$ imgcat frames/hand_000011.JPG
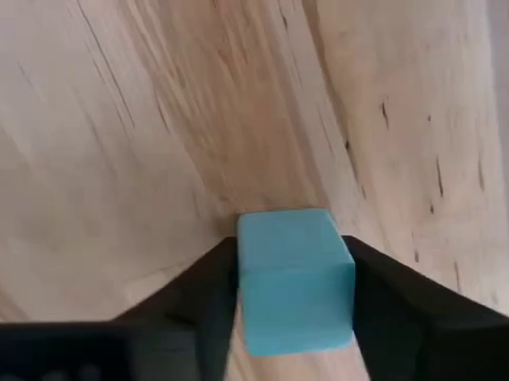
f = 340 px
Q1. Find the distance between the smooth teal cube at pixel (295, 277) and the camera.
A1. 8.5cm

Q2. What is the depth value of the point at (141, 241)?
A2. 11.6cm

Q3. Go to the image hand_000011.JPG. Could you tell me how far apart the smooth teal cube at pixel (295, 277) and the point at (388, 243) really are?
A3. 5.3cm

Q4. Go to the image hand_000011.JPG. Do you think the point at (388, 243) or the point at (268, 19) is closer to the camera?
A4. the point at (268, 19)

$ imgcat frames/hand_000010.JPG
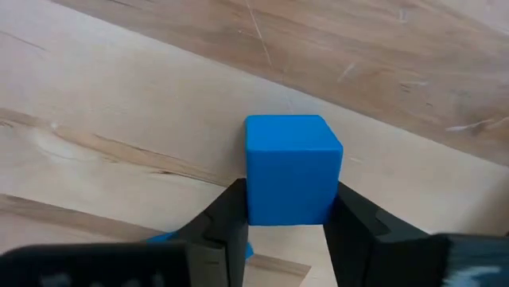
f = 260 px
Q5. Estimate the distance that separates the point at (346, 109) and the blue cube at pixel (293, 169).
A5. 3.9cm

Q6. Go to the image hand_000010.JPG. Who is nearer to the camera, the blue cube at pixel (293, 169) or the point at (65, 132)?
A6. the blue cube at pixel (293, 169)

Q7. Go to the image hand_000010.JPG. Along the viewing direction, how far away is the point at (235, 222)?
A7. 7.8cm

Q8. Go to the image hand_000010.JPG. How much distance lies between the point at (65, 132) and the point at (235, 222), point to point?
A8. 8.1cm

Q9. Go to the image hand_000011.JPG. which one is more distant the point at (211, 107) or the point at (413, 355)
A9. the point at (211, 107)

